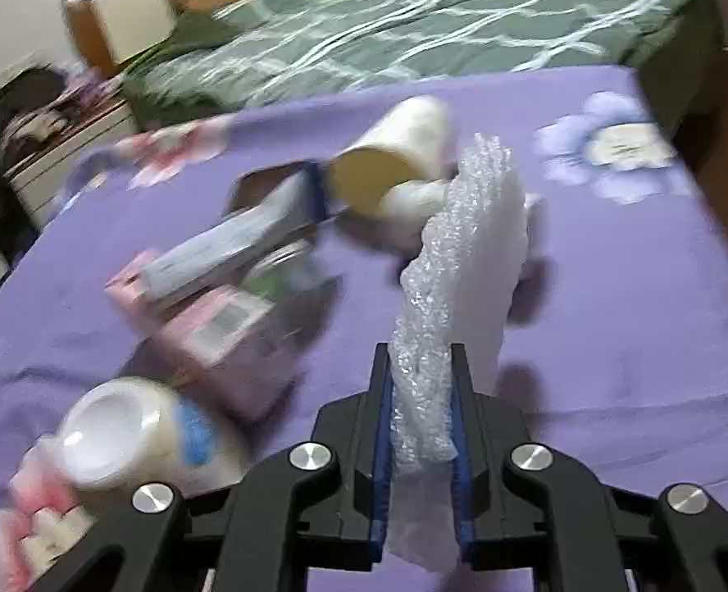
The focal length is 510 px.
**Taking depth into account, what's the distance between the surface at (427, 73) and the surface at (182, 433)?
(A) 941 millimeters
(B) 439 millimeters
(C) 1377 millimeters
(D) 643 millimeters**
(A) 941 millimeters

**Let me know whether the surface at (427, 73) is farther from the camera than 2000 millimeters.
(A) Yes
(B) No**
(B) No

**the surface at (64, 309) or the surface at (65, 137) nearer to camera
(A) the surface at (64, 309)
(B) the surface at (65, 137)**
(A) the surface at (64, 309)

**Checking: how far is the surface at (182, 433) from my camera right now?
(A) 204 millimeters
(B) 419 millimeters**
(A) 204 millimeters

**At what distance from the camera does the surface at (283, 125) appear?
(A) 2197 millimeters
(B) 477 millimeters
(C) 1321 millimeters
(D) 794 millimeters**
(B) 477 millimeters

